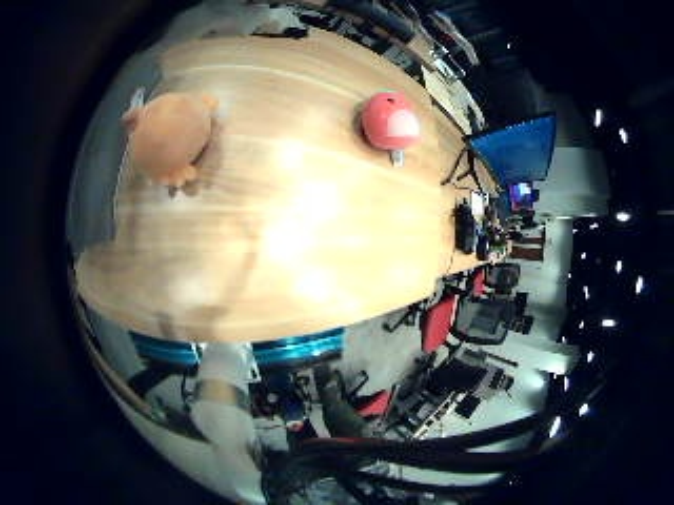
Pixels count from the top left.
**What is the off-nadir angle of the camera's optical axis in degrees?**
27

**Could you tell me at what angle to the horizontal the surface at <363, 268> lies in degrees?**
0

